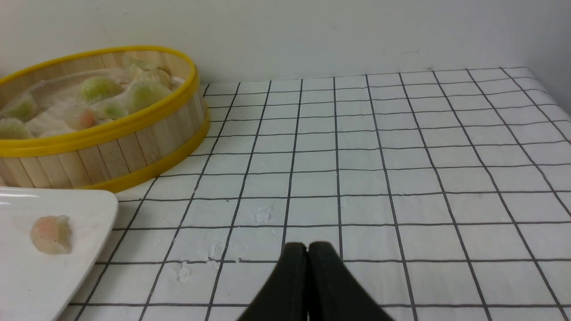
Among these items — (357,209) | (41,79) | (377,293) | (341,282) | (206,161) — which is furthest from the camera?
(41,79)

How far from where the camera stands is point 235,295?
29.1 cm

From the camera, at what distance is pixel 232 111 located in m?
0.540

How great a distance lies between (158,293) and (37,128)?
296 mm

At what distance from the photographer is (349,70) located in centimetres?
60.1

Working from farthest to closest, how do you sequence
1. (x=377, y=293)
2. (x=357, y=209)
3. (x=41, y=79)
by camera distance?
1. (x=41, y=79)
2. (x=357, y=209)
3. (x=377, y=293)

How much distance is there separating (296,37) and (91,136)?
31.7 cm

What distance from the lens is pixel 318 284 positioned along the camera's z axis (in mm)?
91

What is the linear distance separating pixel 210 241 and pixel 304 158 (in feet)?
0.463

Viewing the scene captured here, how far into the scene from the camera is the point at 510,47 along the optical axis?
0.563 metres

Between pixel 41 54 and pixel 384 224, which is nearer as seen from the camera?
pixel 384 224

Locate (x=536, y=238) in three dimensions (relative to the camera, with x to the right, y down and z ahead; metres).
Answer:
(0.185, 0.054, 0.310)

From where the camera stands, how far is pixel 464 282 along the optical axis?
0.282 m

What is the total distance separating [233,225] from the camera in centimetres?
35.4

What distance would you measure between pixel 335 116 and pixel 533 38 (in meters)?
0.300

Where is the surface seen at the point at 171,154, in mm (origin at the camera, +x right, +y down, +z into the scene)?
(-131, -14, 432)

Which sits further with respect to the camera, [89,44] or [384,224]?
[89,44]

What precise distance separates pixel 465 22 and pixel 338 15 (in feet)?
0.562

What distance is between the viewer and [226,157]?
0.445 m

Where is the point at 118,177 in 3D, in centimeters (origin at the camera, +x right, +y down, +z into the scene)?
(-17.4, 0.9, 40.3)

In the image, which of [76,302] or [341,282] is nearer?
[341,282]

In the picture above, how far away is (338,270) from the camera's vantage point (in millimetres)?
96

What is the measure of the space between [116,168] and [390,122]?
30.3 centimetres
